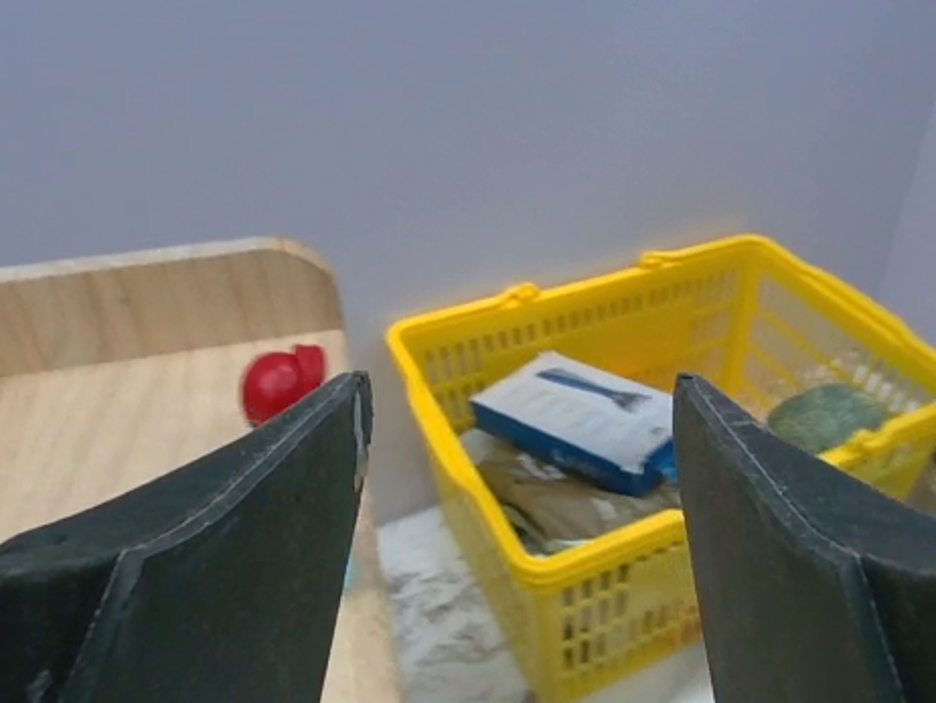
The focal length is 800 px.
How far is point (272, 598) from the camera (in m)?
0.099
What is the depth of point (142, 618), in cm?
6.9
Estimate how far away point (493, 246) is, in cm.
76.4
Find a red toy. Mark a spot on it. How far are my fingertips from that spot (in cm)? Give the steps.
Where the fingertips would meet: pixel (518, 391), depth: about 14.9 cm
Red toy: pixel (278, 381), depth: about 30.8 cm
Ahead = object depth - fingertip depth = 30.8 - 14.9 = 15.9 cm
Right of the fingertips: about -10.0 cm
Down from the fingertips: about 1.6 cm
Total distance = sqrt(ahead^2 + right^2 + down^2) = sqrt(15.9^2 + (-10.0)^2 + 1.6^2) = 18.9 cm
